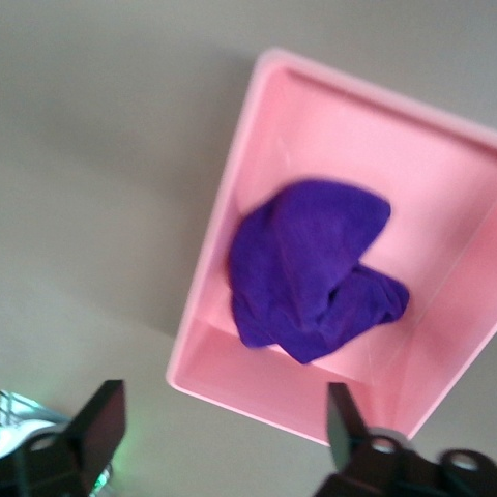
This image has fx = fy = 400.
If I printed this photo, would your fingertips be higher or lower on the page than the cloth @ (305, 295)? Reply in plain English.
The fingertips are lower in the photo.
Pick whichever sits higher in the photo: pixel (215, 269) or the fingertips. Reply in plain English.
In the photo, pixel (215, 269) appears higher than the fingertips.
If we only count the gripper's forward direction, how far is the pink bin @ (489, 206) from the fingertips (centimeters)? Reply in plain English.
Close to 21.8 cm.
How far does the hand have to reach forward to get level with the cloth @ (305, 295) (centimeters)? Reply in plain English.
21.7 cm or so.
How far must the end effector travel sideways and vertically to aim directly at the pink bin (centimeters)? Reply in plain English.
Jog 23.2 cm to the right and 7.6 cm up.
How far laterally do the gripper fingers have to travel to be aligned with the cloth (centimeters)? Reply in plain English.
Estimate: 6.0 cm to the right.
